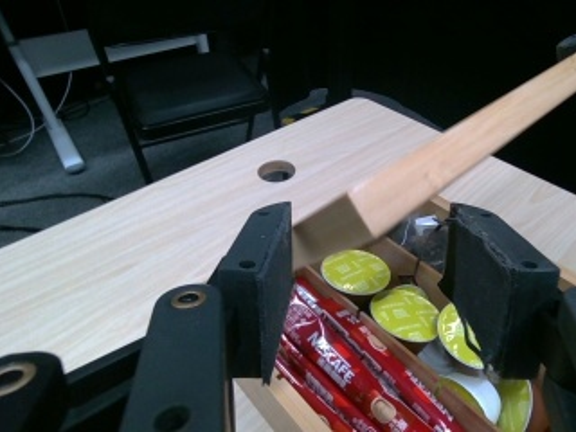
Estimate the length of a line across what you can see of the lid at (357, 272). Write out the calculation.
True size ≈ 5.2 cm
Edge pixels: (323, 272), (389, 272)
Size in the image = 389 − 323 = 66 px
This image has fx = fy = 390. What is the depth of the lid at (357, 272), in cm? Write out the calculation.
Depth = focal length × true size / size in the image = 390 × 5.2 / 66 = 30.7 cm
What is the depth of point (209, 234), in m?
0.431
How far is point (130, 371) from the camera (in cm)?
6.6
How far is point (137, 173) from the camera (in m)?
1.559
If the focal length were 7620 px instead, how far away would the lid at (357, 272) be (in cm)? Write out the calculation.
Depth = focal length × true size / size in the image = 7620 × 5.2 / 66 = 600.4 cm
